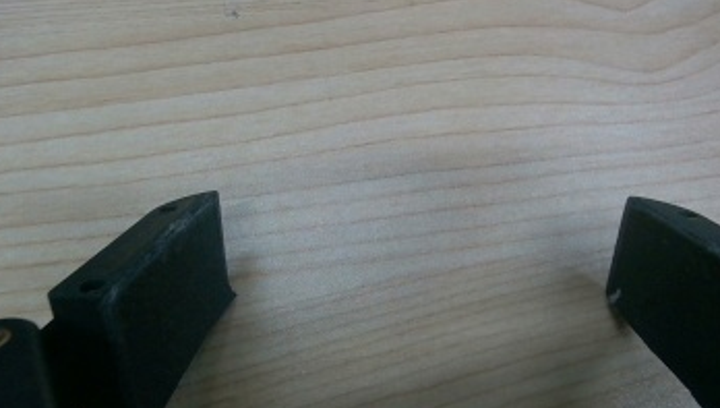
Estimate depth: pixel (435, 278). 4.0 in
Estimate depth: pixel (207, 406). 3.6 in
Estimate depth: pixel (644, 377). 3.6 in
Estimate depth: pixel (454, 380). 3.6 in
